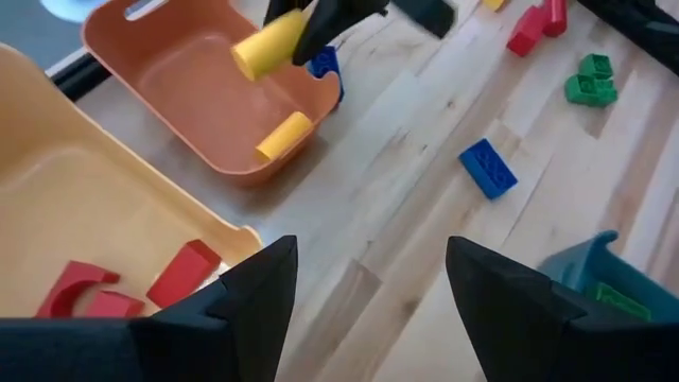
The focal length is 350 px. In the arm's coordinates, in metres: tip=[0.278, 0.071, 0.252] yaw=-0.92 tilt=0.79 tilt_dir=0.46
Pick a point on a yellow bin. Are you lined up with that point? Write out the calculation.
Yellow bin: at (64, 212)
Going straight down, the gripper lands at: (305, 317)
Offset right in the picture ≈ -0.225 m
Offset up in the picture ≈ 0.083 m
Picture right, in the arm's axes = (cos(yaw), sin(yaw)) = (cos(-0.92), sin(-0.92)) = (0.606, -0.796)
Picture up, in the arm's axes = (-sin(yaw), cos(yaw)) = (0.796, 0.606)
Move = offset right × picture right + offset up × picture up = -0.225 × (0.606, -0.796) + 0.083 × (0.796, 0.606) = (-0.070, 0.229) m
Target = tip + move = (0.278, 0.071) + (-0.070, 0.229) = (0.208, 0.300) m
Length of the move = √((-0.070)² + 0.229²) = 0.239 m
Lined up (within 0.02 m)? 0.239 ≥ 0.02, so no
